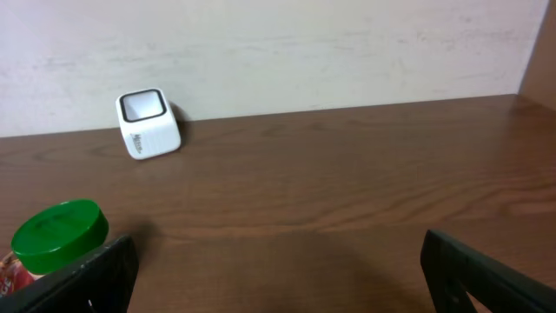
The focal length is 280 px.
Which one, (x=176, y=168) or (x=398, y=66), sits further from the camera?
(x=398, y=66)

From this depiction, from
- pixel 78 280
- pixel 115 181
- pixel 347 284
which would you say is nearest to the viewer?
pixel 78 280

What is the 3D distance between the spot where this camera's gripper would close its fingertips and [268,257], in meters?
0.207

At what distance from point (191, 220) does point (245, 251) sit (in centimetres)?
8.8

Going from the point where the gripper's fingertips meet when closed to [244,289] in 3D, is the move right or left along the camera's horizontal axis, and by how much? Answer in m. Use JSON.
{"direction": "left", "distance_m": 0.029}

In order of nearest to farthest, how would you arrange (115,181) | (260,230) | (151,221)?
(260,230)
(151,221)
(115,181)

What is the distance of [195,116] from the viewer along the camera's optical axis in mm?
610

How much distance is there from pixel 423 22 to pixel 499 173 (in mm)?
316

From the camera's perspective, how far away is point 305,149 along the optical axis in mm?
472

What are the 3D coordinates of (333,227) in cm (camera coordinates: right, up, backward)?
(6.5, -8.1, -31.7)

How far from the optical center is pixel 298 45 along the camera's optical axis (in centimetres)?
54.2

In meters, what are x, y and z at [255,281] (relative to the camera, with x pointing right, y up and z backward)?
(-0.019, -0.119, -0.267)

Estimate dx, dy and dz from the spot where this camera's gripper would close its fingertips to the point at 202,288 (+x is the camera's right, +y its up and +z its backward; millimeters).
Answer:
(-68, -91, -170)

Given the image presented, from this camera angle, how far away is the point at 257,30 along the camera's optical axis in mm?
525

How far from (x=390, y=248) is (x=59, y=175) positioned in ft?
1.676

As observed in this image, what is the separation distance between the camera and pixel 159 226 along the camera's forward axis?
34.1cm

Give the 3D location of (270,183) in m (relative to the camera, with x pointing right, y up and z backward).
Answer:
(-0.007, -0.040, -0.396)

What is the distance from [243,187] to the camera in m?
0.395

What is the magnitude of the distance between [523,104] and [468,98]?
9.2cm

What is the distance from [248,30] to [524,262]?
0.509 m

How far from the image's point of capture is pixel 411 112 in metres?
0.562

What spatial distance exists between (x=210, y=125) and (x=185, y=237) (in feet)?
1.004

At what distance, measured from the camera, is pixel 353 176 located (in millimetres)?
397

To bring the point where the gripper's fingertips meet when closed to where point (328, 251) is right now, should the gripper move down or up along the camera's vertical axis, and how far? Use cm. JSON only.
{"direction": "down", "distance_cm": 6.4}

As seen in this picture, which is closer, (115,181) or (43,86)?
(115,181)

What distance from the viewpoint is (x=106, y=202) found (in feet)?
1.280

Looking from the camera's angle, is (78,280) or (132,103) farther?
(132,103)
